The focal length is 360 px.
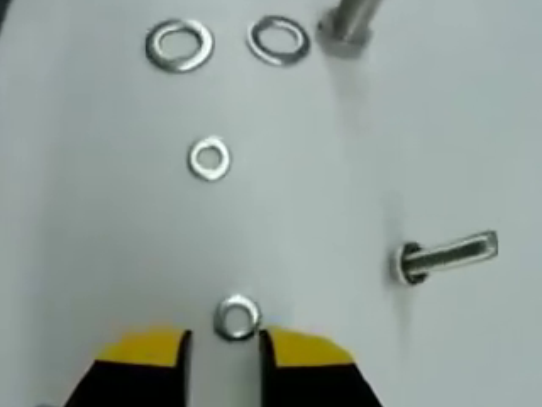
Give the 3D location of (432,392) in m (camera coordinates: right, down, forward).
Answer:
(0.082, 0.092, 0.145)

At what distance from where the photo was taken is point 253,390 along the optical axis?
0.13 metres

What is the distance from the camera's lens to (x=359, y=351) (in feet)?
0.47

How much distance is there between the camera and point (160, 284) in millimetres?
137

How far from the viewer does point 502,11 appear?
25.0 cm

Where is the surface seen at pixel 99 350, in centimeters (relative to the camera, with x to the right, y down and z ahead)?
(-6.6, 6.1, 12.4)

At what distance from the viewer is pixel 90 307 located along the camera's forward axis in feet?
0.42

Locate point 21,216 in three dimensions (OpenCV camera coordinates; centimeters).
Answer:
(-10.9, 0.8, 13.0)

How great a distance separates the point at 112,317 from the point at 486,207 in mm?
197

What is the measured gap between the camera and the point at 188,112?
159 millimetres

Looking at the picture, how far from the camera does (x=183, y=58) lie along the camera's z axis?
6.56 inches

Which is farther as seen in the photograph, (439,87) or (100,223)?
(439,87)

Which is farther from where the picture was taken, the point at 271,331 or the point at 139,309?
the point at 139,309

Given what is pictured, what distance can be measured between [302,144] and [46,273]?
12.8cm

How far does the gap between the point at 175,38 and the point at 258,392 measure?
0.571 ft

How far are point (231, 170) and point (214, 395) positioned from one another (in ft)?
0.32

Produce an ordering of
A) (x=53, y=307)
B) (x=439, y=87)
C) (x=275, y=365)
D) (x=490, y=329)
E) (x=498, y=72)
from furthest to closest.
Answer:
1. (x=498, y=72)
2. (x=439, y=87)
3. (x=490, y=329)
4. (x=53, y=307)
5. (x=275, y=365)

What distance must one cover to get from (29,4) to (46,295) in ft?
0.58

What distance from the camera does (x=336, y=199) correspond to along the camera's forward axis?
161 mm

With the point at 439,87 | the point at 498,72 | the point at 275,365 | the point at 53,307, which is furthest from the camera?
the point at 498,72

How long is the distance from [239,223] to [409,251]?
7.6 cm

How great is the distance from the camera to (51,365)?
0.12 m

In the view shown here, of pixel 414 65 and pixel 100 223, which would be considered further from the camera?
pixel 414 65
